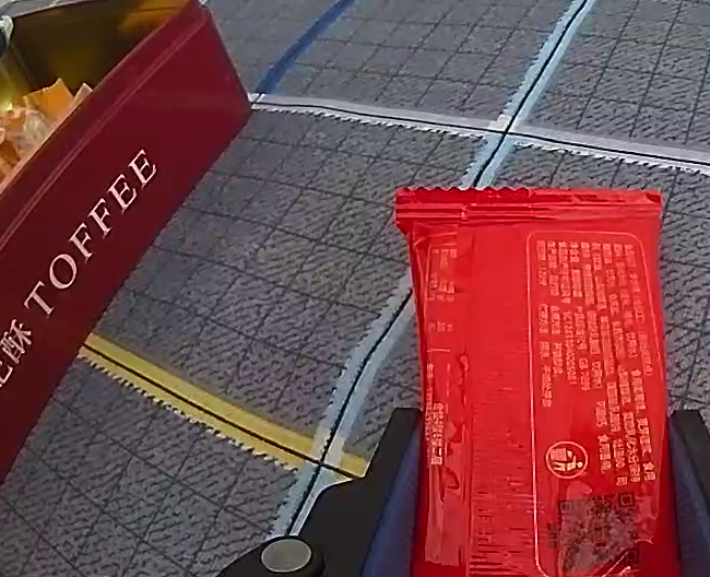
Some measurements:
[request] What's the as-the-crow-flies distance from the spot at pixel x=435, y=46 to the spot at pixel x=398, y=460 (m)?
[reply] The distance is about 0.174 meters.
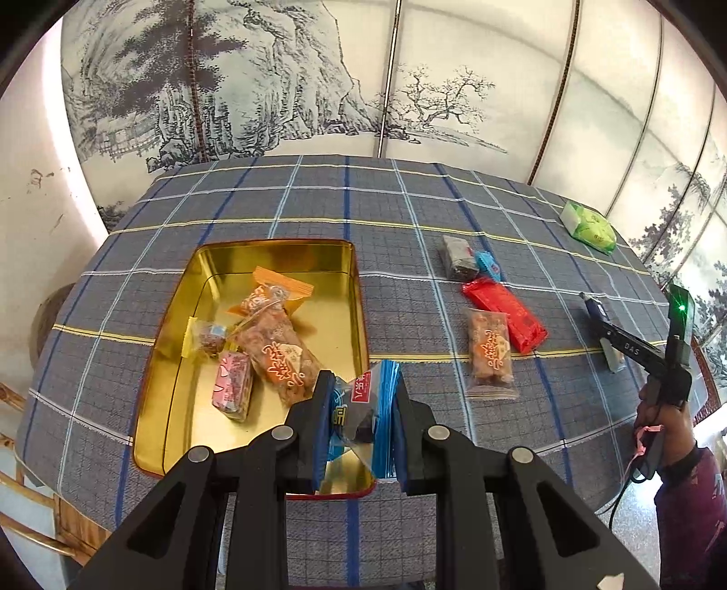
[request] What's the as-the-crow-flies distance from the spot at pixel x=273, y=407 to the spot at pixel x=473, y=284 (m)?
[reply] The distance is about 0.259 meters.
